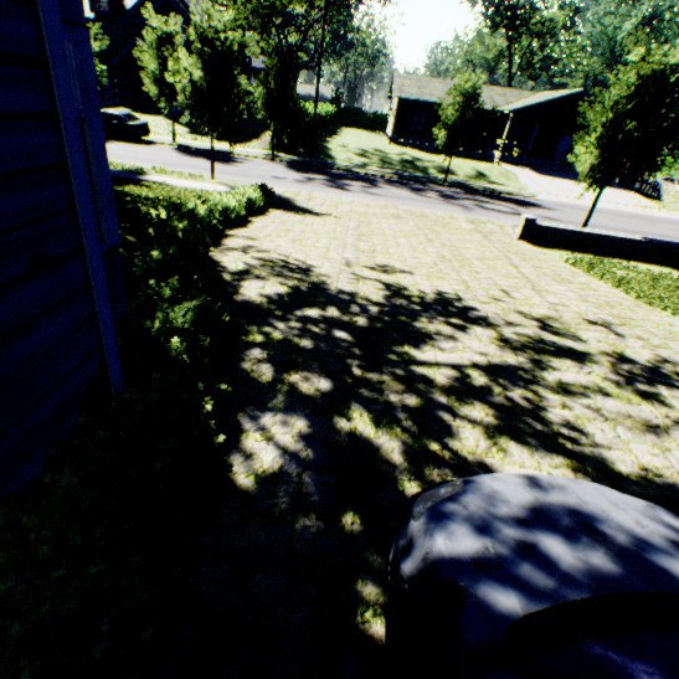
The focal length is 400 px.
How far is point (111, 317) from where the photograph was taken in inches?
108

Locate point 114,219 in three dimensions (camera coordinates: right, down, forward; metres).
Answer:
(-2.04, -1.09, 3.52)

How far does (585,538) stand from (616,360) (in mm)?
5182

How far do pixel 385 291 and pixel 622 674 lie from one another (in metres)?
6.32

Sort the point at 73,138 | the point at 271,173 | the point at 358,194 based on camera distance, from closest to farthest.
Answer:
the point at 73,138
the point at 358,194
the point at 271,173

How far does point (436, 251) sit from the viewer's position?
11649 mm

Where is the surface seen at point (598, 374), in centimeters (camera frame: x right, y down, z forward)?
(371, 50, 590)

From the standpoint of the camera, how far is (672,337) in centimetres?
749

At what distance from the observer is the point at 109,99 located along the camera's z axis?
42.2 m

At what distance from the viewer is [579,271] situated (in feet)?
39.4

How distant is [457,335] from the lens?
6.30 metres

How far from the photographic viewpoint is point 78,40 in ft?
9.12

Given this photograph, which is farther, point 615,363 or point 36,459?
point 615,363

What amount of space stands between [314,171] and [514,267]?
17716mm

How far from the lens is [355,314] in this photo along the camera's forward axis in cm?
642

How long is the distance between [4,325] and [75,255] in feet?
2.03

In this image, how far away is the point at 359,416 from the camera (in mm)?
4305

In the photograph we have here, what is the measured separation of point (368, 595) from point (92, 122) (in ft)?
13.4

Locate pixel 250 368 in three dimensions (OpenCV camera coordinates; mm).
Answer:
(-1091, 347, 4755)

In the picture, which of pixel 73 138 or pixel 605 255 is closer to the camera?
pixel 73 138

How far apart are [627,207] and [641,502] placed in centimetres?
3369

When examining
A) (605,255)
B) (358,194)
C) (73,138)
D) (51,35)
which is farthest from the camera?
(358,194)

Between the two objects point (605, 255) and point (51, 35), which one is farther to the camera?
point (605, 255)
